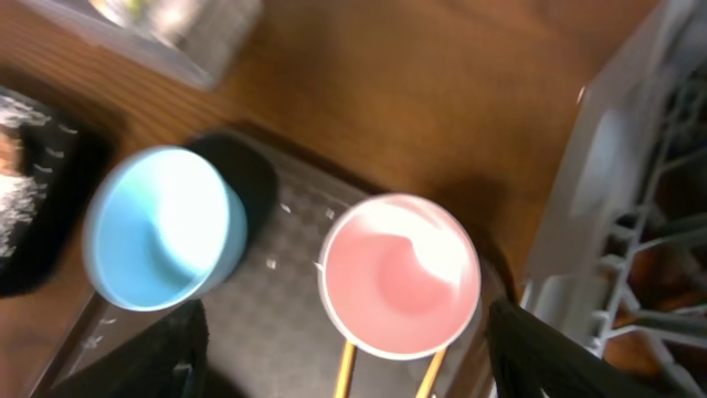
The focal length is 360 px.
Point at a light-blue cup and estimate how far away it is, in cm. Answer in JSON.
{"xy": [166, 228], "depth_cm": 30.8}
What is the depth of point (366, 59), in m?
0.31
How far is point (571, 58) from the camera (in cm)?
26.0
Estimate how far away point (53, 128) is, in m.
0.38
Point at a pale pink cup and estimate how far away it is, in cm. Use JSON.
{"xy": [373, 247], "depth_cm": 20.2}
